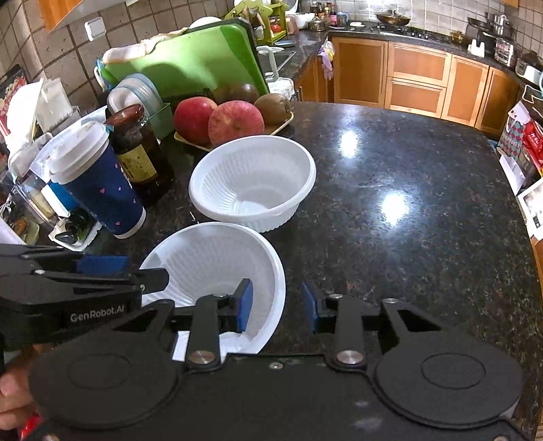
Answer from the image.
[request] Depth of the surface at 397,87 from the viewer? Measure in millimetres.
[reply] About 1901 mm
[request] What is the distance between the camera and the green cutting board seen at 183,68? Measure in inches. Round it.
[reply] About 18 in
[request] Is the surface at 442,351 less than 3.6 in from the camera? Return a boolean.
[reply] True
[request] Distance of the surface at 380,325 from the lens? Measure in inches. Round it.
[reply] About 3 in
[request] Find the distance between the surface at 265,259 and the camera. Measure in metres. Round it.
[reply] About 0.19 m
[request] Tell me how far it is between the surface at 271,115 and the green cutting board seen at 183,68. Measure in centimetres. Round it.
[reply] About 26 cm
